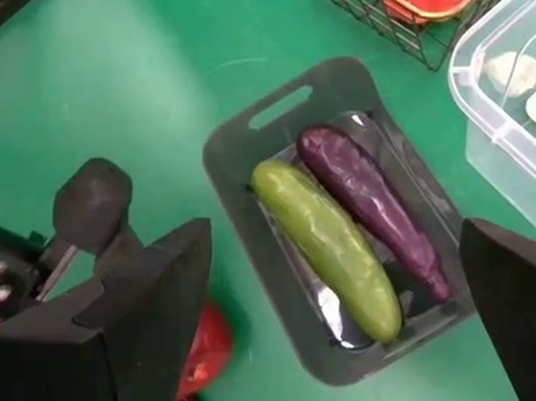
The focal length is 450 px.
If a marble started at the purple eggplant and rolled straight toward the right edge of the photo, would it cross the photo's centre line?
Answer:
no
Which half of the frame is the worse place to drop a tool that must not touch the purple eggplant, left or right?
Answer:
right
